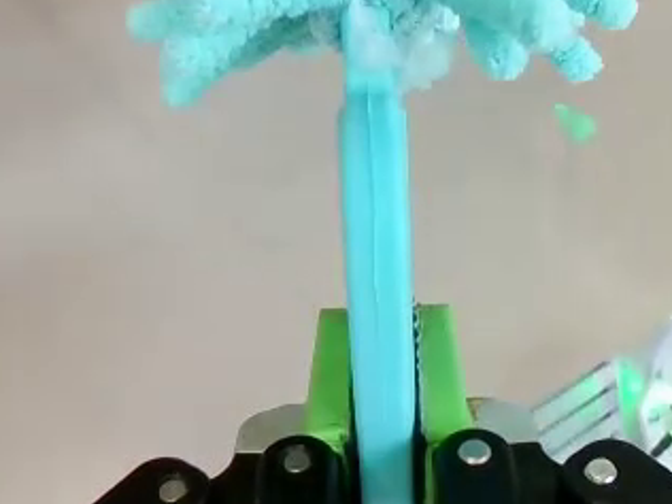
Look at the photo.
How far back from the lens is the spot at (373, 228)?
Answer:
4.5 inches
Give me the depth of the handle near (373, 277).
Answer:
4.5 inches
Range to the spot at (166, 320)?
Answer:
15.0 inches
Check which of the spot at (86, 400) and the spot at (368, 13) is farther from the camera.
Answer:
The spot at (86, 400)
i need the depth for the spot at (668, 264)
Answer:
22.8 inches
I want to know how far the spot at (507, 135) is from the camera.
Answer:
18.7 inches
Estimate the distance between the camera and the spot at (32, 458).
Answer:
13.9 inches
